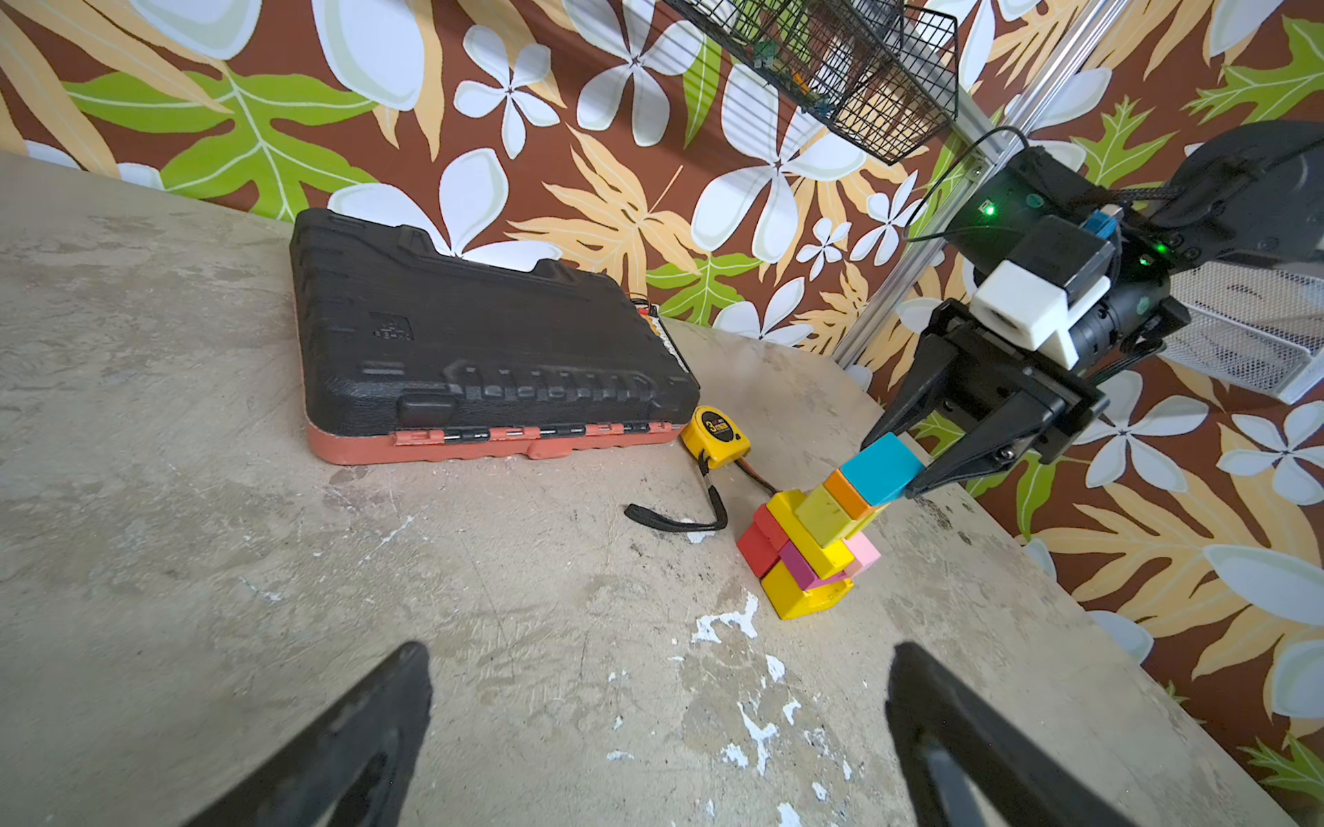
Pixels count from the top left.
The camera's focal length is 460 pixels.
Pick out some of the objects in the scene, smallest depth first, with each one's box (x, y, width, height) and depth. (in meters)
black tool case: [290, 209, 409, 255]; 0.256 m
orange block: [823, 469, 50, 51]; 0.288 m
yellow block: [768, 490, 86, 90]; 0.298 m
yellow block: [794, 485, 65, 62]; 0.301 m
pink block: [779, 540, 69, 51]; 0.306 m
yellow block: [762, 562, 92, 58]; 0.318 m
pink block: [843, 532, 38, 46]; 0.323 m
red block: [754, 504, 35, 45]; 0.334 m
red block: [737, 523, 42, 57]; 0.341 m
yellow tape measure: [681, 406, 69, 63]; 0.408 m
black wire basket: [668, 0, 291, 164]; 0.563 m

